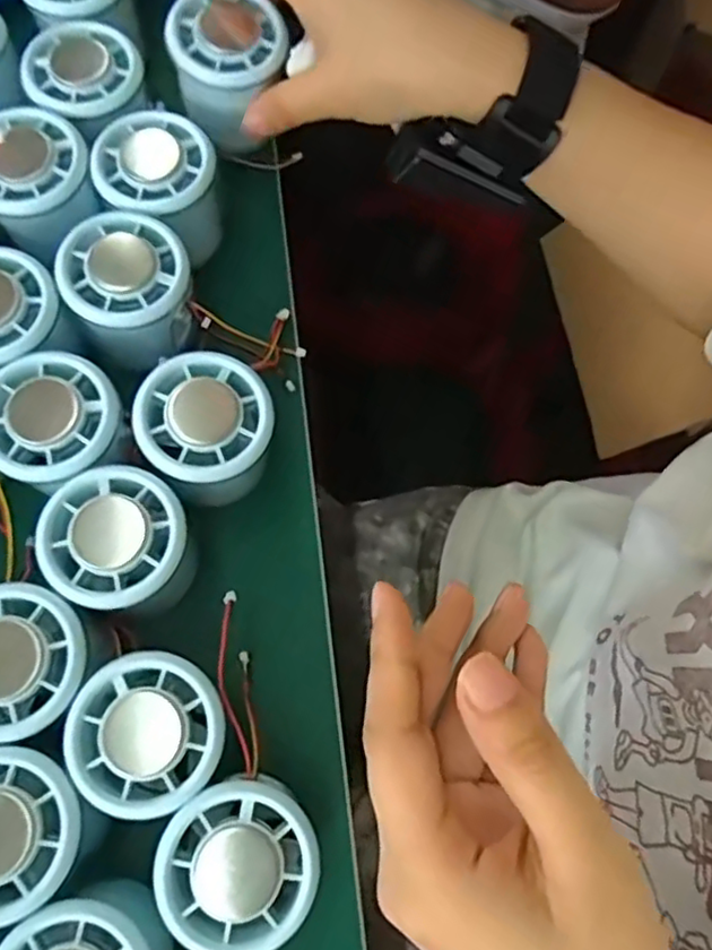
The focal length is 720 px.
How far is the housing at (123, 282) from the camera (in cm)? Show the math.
Endpoints: (128, 212), (128, 371)
Actual size ≈ 7.5 cm
Size in the image = 371 - 212 = 159 px
Distance from the camera = focal length · actual size / size in the image = 720 · 7.5 / 159 = 34.0 cm
